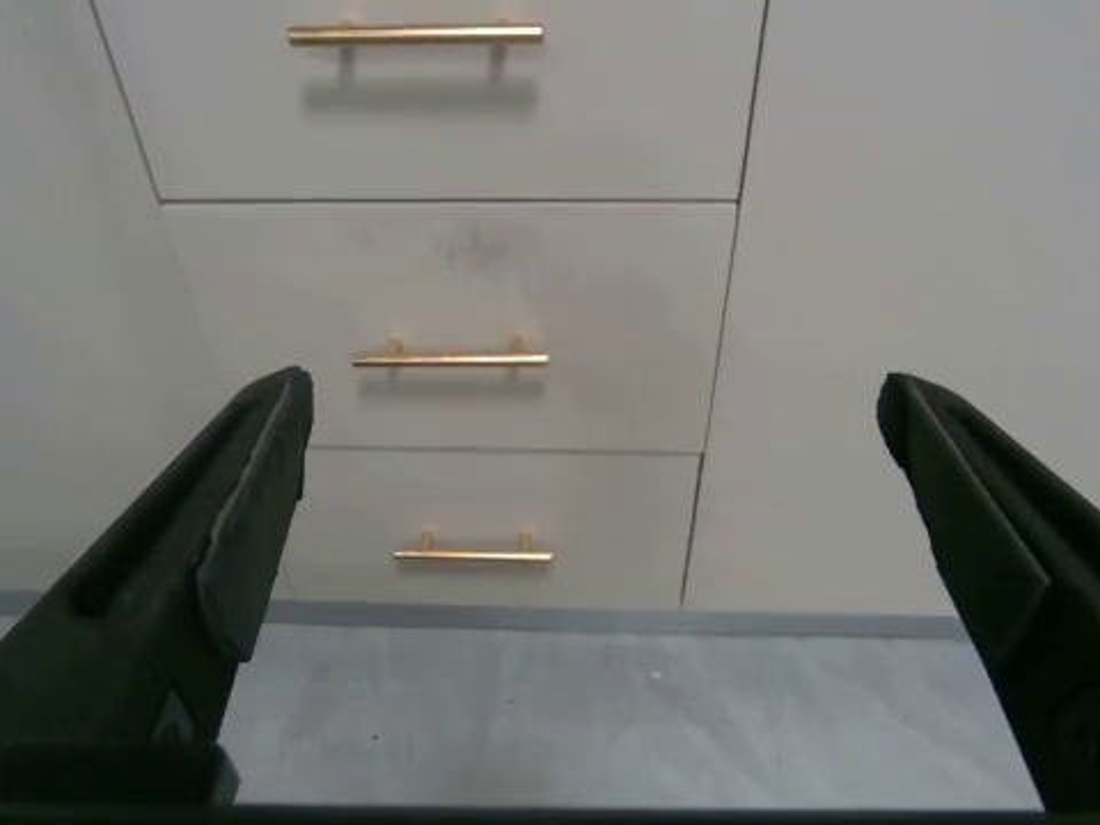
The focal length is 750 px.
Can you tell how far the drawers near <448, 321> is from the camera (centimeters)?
58.4 cm

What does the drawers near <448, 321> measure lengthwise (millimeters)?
403 mm

